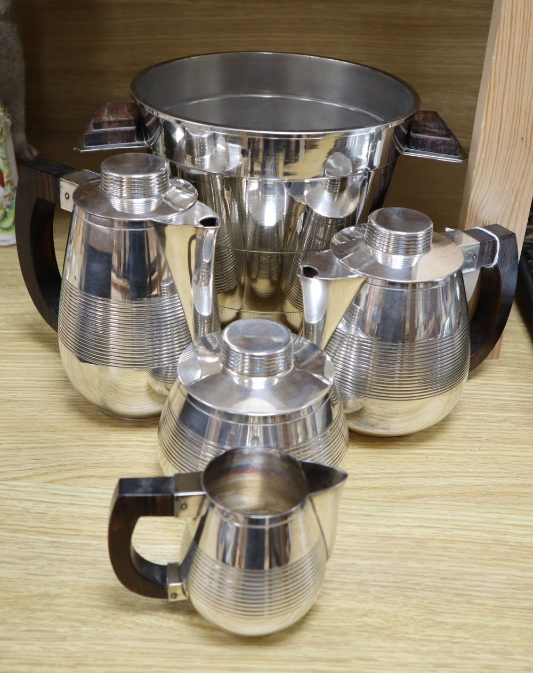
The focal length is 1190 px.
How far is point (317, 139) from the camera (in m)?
0.793
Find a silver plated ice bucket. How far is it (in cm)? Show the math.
Location: (272, 157)
Edges: (81, 141), (461, 159)
Size in the image = √((461 − 81)² + (159 − 141)²) = 380 px
Actual size ≈ 27.4 cm
Distance from the camera = focal length × actual size / size in the image = 1190 × 27.4 / 380 = 85.8 cm
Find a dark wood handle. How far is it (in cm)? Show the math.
Location: (39, 233)
Edges: (36, 159), (50, 326)
Size in the image = √((50 − 36)² + (326 − 159)²) = 168 px
Actual size ≈ 12.2 cm
Distance from the camera = focal length × actual size / size in the image = 1190 × 12.2 / 168 = 86.4 cm
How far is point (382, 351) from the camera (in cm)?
77.5
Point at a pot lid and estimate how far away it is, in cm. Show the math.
Location: (256, 369)
Edges: (177, 366), (332, 373)
Size in the image = √((332 − 177)² + (373 − 366)²) = 155 px
Actual size ≈ 9.1 cm
Distance from the camera = focal length × actual size / size in the image = 1190 × 9.1 / 155 = 69.9 cm
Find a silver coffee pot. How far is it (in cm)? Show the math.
Location: (118, 274)
Edges: (102, 163), (146, 414)
Size in the image = √((146 − 102)² + (414 − 163)²) = 255 px
Actual size ≈ 16.7 cm
Distance from the camera = focal length × actual size / size in the image = 1190 × 16.7 / 255 = 77.9 cm
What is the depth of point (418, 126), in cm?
87.1
